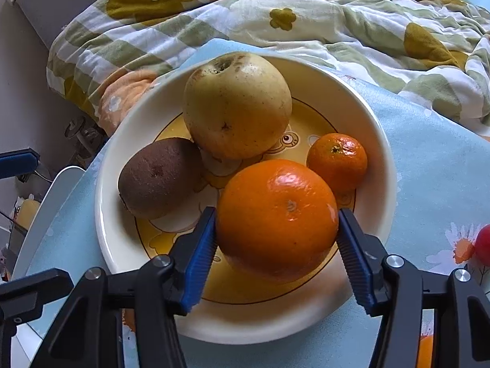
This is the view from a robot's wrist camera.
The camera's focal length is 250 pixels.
is the green apple @ (236,105) over 10 centimetres wide
Answer yes or no. Answer: No.
From this vantage point, how far off is the flowered quilt @ (364,17)? Tell me briefly. Answer: 50.3 centimetres from the camera.
